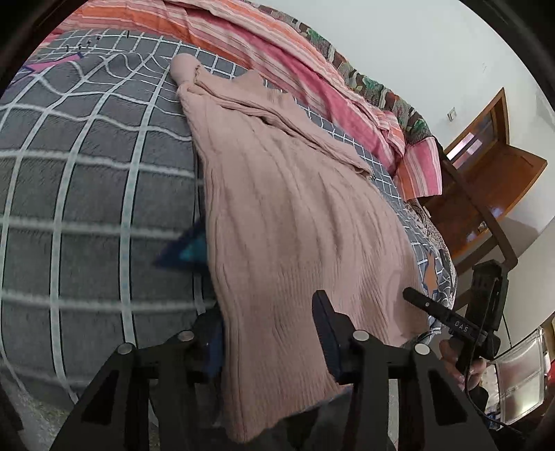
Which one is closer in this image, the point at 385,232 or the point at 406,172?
the point at 385,232

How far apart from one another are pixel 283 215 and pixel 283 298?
54 mm

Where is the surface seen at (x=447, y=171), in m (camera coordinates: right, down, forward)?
(0.760, -0.305, 0.665)

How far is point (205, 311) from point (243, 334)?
0.082ft

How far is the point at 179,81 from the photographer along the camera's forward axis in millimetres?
179

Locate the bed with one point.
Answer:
(86, 194)

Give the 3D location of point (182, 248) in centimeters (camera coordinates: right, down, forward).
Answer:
(-4.9, 0.4, 10.7)

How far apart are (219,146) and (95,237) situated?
9.8 centimetres

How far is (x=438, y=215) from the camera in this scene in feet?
2.487

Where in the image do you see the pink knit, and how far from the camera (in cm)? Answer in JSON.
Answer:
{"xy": [294, 215], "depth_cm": 14.8}

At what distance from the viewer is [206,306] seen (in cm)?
10.8

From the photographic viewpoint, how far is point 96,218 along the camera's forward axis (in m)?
0.080

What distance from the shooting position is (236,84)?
1.020 ft

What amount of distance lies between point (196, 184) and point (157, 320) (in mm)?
81

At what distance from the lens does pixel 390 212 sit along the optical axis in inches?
12.10

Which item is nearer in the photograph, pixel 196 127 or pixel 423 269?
pixel 196 127

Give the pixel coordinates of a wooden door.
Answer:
(496, 166)

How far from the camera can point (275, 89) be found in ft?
1.247

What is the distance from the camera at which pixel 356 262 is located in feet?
0.587
